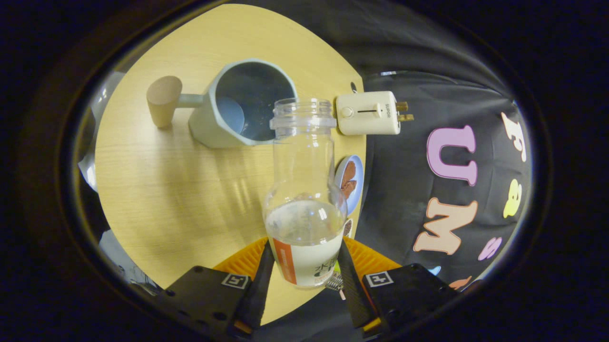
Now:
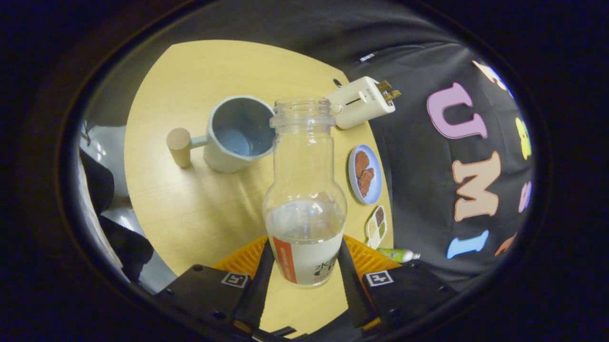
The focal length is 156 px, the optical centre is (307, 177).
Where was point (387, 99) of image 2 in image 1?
[398, 120]
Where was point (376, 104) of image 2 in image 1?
[389, 122]
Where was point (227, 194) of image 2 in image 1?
[200, 172]
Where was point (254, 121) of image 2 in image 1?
[263, 98]
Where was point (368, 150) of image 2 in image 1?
[357, 162]
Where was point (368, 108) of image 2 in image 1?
[379, 123]
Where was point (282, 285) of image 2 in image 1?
hidden
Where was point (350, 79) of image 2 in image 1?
[367, 88]
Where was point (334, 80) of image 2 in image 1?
[351, 83]
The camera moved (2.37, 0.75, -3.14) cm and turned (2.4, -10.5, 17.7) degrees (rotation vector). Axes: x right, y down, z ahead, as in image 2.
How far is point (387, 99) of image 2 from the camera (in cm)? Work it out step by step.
In image 1: (398, 120)
Lens distortion: too large to triangulate
Estimated depth ~ 34.6 cm
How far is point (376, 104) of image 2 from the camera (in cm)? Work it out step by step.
In image 1: (389, 122)
Lens distortion: too large to triangulate
Estimated depth ~ 31.1 cm
